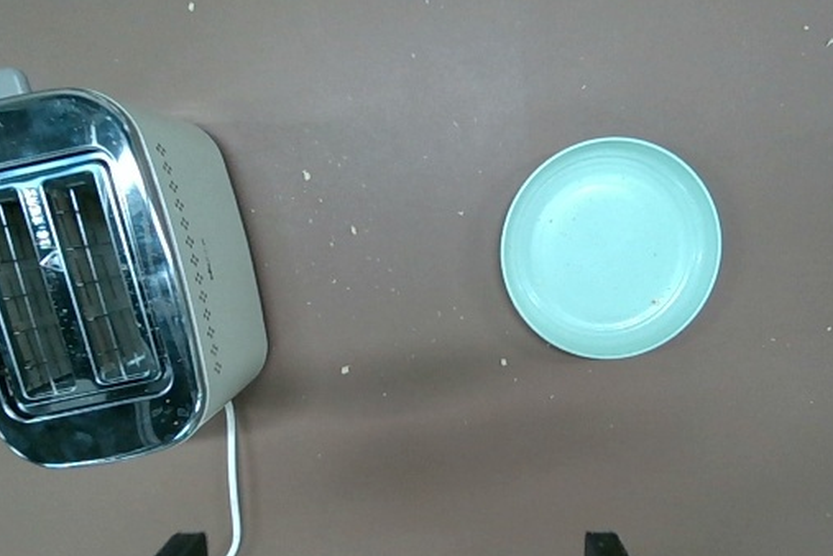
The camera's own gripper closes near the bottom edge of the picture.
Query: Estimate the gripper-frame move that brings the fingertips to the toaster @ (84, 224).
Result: 0.235m to the left, then 0.093m up, then 0.282m forward.
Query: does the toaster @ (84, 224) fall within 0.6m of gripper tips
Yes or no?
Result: Yes.
